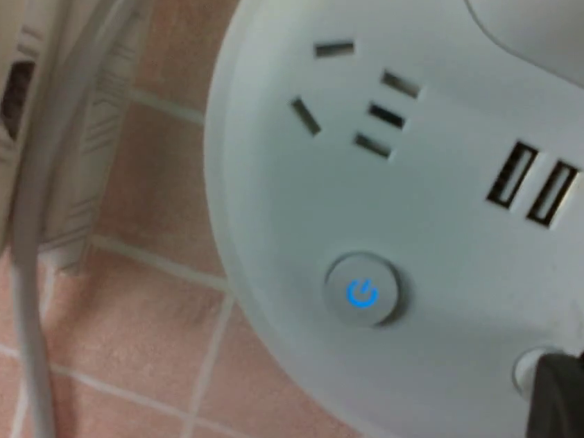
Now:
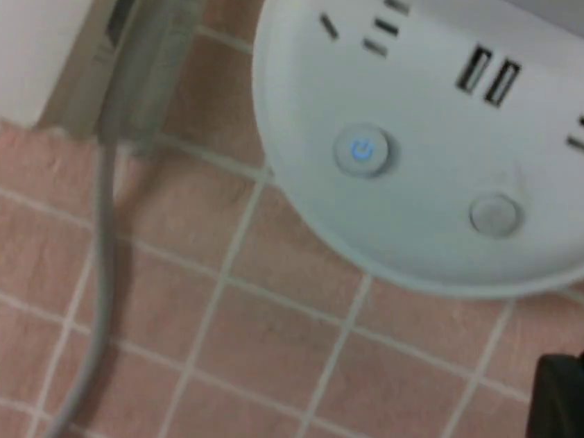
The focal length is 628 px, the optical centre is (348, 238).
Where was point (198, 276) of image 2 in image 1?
[157, 414]
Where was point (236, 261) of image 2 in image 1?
[205, 395]
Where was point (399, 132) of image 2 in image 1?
[410, 263]
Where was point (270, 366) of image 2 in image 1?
out of view
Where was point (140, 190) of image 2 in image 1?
[77, 310]
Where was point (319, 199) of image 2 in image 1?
[303, 348]
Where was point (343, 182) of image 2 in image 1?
[335, 328]
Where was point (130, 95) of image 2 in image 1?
[49, 201]
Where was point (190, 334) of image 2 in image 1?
out of view
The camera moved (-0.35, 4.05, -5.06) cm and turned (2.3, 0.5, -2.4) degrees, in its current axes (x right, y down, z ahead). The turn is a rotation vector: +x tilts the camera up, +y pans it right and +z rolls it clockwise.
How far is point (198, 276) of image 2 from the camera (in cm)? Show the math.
Match in image 1: (157, 414)
Lens distortion: small
Without the rotation = (157, 414) rotated by (-2.3, -0.5, 2.4) degrees = (141, 434)
Parallax in y = 434 − 276 = 158 px
Pixels from centre = 434 − 238 = 196 px
Depth = (focal length × move down − pixels from centre × move ahead) ÷ parallax = (628 × 4.05 − 196 × (-5.06)) ÷ 158 = (2543.4 − (-991.76)) ÷ 158 = 3535.16 ÷ 158 = 22.4 cm
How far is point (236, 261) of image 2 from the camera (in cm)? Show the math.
Match in image 1: (205, 395)
Lens distortion: small
Without the rotation = (205, 395) rotated by (-2.3, -0.5, 2.4) degrees = (191, 416)
Parallax in y = 416 − 261 = 155 px
Pixels from centre = 416 − 238 = 178 px
Depth = (focal length × move down − pixels from centre × move ahead) ÷ parallax = (628 × 4.05 − 178 × (-5.06)) ÷ 155 = (2543.4 − (-900.68)) ÷ 155 = 3444.08 ÷ 155 = 22.2 cm
